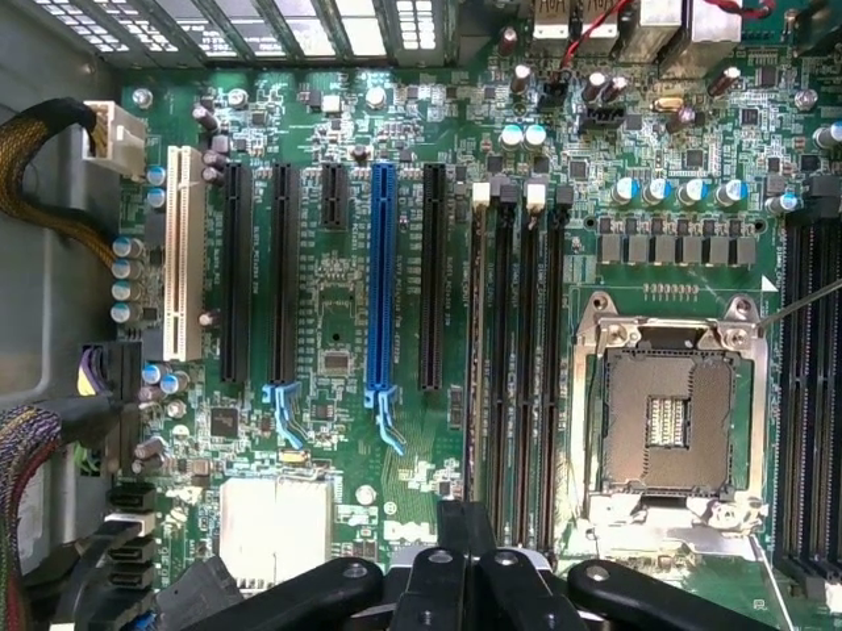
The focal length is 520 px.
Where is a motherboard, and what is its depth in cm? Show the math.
Pixel: (411, 289)
Edges: (115, 315), (832, 315)
Size in the image = 832 - 115 = 717 px
Actual size ~ 28.9 cm
Depth = focal length * actual size / size in the image = 520 * 28.9 / 717 = 21.0 cm
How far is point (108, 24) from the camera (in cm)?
18.8
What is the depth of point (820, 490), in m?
0.204
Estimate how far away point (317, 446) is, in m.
0.219
